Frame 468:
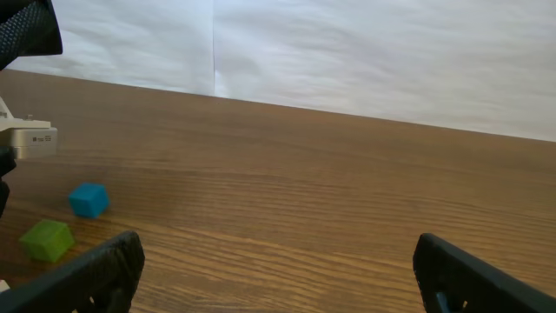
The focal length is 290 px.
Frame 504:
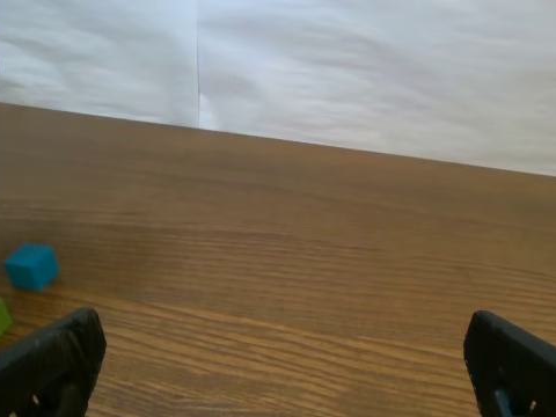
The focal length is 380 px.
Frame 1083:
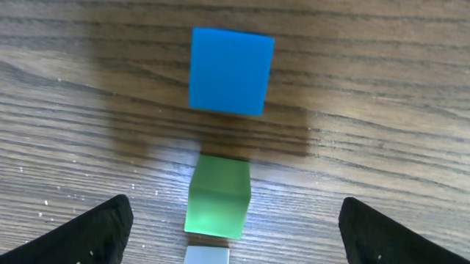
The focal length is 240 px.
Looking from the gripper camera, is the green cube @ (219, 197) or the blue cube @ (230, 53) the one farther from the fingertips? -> The blue cube
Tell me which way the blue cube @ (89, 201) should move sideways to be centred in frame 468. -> Right
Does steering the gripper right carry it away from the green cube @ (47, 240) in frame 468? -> Yes
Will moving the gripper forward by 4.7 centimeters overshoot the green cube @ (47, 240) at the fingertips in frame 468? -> No
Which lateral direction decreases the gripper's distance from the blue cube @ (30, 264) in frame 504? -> Left
